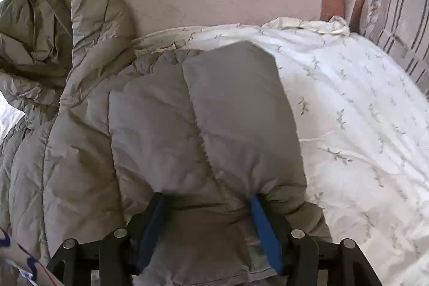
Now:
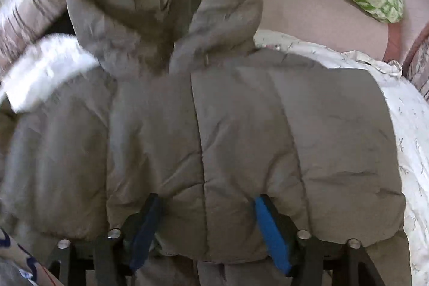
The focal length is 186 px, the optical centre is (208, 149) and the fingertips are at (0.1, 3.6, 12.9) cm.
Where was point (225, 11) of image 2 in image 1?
[92, 38]
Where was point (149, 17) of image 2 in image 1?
[49, 63]
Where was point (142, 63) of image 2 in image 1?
[42, 112]
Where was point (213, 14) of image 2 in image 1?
[84, 45]
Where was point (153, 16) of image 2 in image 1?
[51, 61]
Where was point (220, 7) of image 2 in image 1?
[86, 35]
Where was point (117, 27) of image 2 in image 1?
[23, 84]
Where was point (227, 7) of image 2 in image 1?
[92, 34]
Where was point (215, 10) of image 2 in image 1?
[83, 41]
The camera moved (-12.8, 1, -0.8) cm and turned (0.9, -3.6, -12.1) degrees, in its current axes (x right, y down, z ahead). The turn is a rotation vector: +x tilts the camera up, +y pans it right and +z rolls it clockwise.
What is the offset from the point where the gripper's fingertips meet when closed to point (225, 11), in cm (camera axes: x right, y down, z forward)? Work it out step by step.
Same point in image 1: (92, 38)
Lens distortion: too large to triangulate
Depth ≈ 19.1 cm
Right of the camera ≈ 2.2 cm
Down from the camera ≈ -17.8 cm
From the fingertips = (right, down, depth) - fingertips = (2.2, -17.8, 19.1) - (0.1, 3.6, 12.9) = (2.1, -21.4, 6.2) cm
Would closing now pinch that exact spot? no
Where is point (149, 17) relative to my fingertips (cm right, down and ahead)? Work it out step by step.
Same point in image 1: (49, 63)
Lens distortion: too large to triangulate
Depth ≈ 21.9 cm
Right of the camera ≈ -9.0 cm
Down from the camera ≈ -20.0 cm
From the fingertips = (right, down, depth) - fingertips = (-9.0, -20.0, 21.9) - (0.1, 3.6, 12.9) = (-9.1, -23.6, 9.0) cm
Would closing now pinch that exact spot? no
